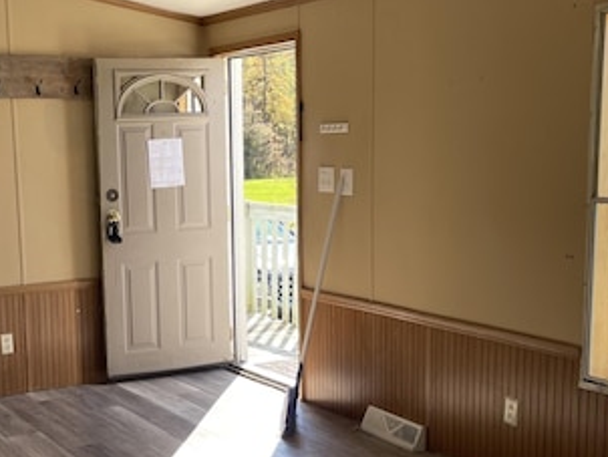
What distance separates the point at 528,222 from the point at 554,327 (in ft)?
1.44

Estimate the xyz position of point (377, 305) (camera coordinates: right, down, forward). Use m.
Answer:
(0.37, 0.39, 4.73)

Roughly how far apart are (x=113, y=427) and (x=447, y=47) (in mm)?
2484

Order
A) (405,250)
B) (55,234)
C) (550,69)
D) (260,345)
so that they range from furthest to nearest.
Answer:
(260,345) → (55,234) → (405,250) → (550,69)

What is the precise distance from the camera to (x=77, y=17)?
17.9 ft

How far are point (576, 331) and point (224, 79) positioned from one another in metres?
2.89

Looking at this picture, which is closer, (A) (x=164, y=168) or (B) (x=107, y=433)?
(B) (x=107, y=433)

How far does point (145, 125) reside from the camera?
5520 mm

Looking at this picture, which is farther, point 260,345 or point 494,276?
point 260,345

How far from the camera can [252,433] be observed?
181 inches

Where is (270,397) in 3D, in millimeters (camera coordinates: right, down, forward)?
(-192, 973, 5253)

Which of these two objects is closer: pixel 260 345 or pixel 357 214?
pixel 357 214

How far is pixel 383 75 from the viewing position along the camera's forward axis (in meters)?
4.60

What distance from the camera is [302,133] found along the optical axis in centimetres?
517

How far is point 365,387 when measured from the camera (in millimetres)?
4818

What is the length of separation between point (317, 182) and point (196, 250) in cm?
105

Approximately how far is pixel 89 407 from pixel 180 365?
0.83 metres

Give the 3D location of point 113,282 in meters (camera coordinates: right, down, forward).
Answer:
(-1.15, 0.33, 5.47)

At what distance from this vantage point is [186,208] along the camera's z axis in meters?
5.68

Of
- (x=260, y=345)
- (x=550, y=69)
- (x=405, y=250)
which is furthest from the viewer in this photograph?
(x=260, y=345)

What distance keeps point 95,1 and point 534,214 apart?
9.90ft

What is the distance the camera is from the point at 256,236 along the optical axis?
24.2ft

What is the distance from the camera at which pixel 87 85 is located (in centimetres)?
545
